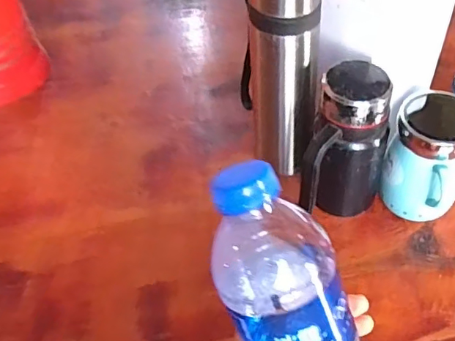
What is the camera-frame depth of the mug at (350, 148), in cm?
50.2
